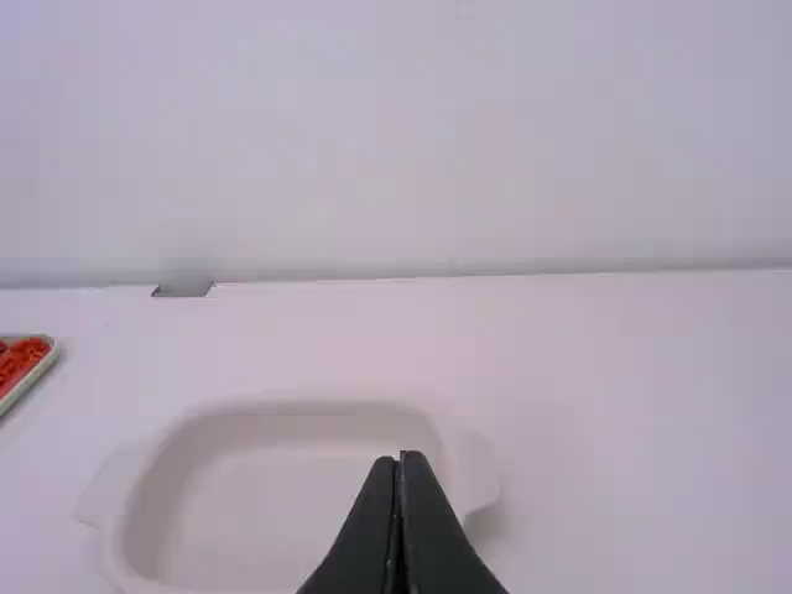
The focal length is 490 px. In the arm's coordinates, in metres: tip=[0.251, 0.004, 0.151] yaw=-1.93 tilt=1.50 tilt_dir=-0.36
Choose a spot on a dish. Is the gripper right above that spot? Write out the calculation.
Dish: at (149, 465)
Where the gripper would land: below the image
Gap right in the image: about -0.156 m
Gap up in the image: about 0.139 m
Image right, in the arm's axes = (cos(yaw), sin(yaw)) = (cos(-1.93), sin(-1.93)) = (-0.352, -0.936)
Image up, in the arm's axes = (-sin(yaw), cos(yaw)) = (0.936, -0.352)
Move = gap right * image right + gap up * image up = -0.156 * (-0.352, -0.936) + 0.139 * (0.936, -0.352) = (0.185, 0.097) m
Goal = tip + move = (0.251, 0.004) + (0.185, 0.097) = (0.436, 0.101) m
Length of the move = sqrt(0.185^2 + 0.097^2) = 0.209 m
Lined up (within 0.02 m)? 0.209 >= 0.02, so no
